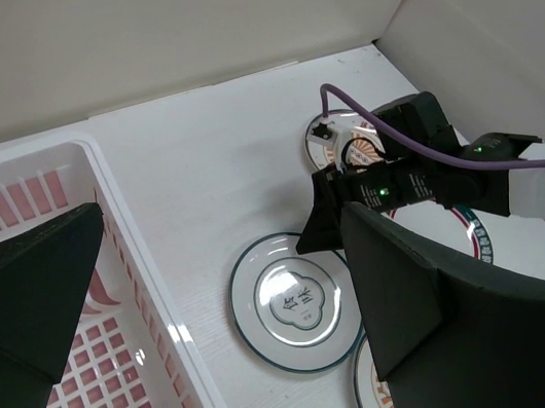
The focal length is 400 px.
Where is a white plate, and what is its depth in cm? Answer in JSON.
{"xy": [294, 302], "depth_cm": 52.7}
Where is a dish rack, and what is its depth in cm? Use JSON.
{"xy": [134, 357], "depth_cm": 44.6}
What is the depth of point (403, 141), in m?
0.405
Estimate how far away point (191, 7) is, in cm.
58.5
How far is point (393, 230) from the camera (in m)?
0.108
